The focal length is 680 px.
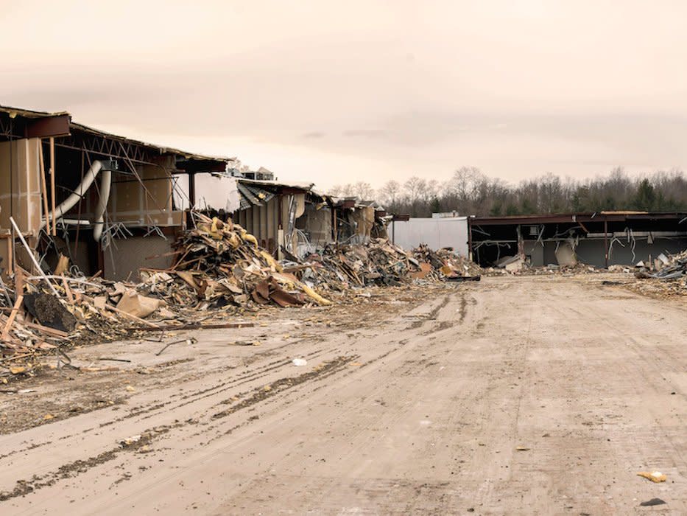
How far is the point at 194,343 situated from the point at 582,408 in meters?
7.42

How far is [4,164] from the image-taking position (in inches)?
666

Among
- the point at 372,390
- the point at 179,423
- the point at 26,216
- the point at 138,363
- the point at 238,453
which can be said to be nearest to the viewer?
the point at 238,453

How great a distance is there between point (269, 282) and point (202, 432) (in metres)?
13.4

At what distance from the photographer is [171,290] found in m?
18.6

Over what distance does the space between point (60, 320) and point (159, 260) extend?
31.7 feet

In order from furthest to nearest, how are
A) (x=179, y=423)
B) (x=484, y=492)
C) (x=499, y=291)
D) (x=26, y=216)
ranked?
(x=499, y=291), (x=26, y=216), (x=179, y=423), (x=484, y=492)

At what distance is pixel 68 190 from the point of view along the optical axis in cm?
2108

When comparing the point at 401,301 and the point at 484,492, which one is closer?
the point at 484,492

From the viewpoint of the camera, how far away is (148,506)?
449 centimetres

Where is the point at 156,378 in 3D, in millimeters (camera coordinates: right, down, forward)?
(-2479, 1595, 9070)

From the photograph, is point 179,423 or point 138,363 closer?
point 179,423

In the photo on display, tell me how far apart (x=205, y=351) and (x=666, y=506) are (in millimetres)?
8414

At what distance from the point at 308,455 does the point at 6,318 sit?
8.22 meters

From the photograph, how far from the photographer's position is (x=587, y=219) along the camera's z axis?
4825cm

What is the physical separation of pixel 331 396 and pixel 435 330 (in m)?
6.88

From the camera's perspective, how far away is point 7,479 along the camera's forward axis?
16.4ft

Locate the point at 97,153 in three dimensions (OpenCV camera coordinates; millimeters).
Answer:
(-7119, -3016, 19812)

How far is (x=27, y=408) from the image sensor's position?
7.36 meters

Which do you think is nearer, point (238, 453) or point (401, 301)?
point (238, 453)

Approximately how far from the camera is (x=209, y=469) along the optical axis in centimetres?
521

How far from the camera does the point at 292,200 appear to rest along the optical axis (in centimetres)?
2953

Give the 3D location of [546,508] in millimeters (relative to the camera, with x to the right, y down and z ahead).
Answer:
(1293, 1591, 4355)
